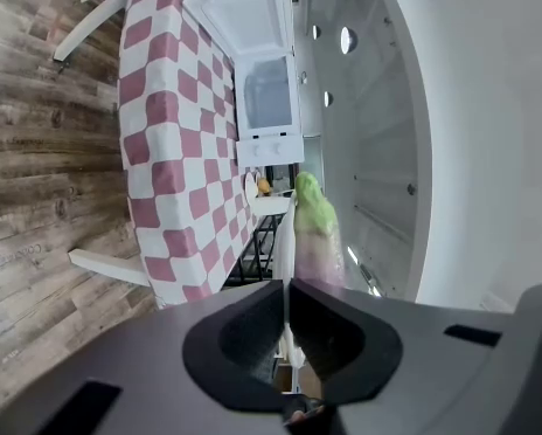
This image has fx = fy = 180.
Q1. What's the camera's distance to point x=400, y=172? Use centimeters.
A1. 290.7 centimeters

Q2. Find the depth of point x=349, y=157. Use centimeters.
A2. 491.1 centimeters

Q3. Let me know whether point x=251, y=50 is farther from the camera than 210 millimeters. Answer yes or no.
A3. yes

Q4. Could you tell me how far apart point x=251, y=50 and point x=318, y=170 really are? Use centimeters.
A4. 553.4 centimeters

